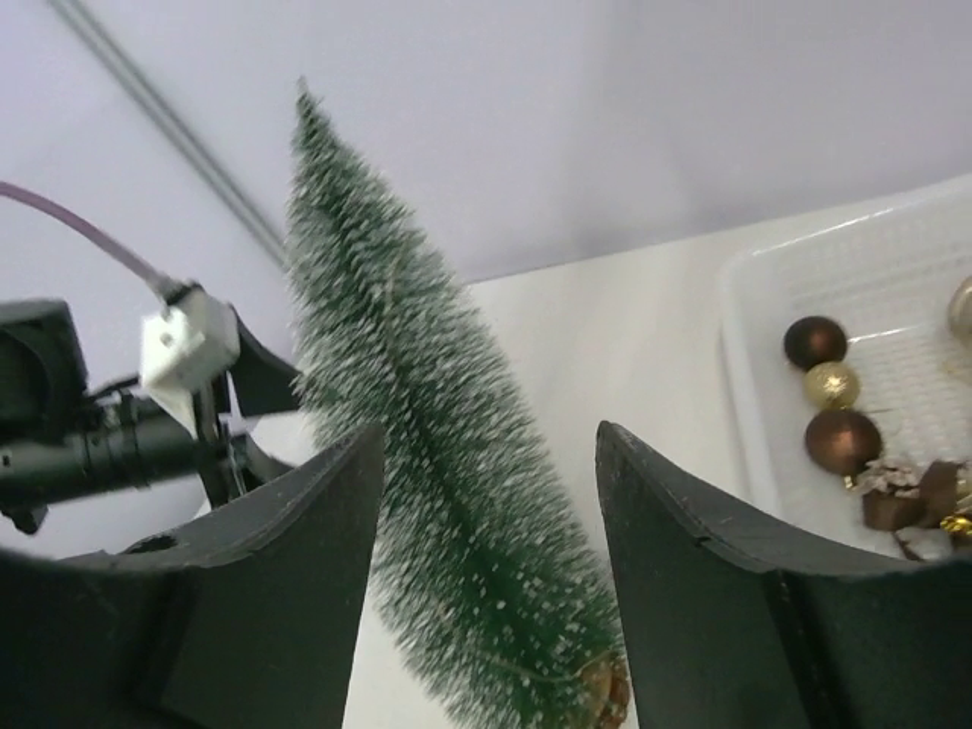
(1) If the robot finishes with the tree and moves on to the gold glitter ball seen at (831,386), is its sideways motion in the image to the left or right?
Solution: Right
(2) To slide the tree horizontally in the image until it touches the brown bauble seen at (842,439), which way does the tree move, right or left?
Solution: Right
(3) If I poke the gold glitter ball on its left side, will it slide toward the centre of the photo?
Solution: No
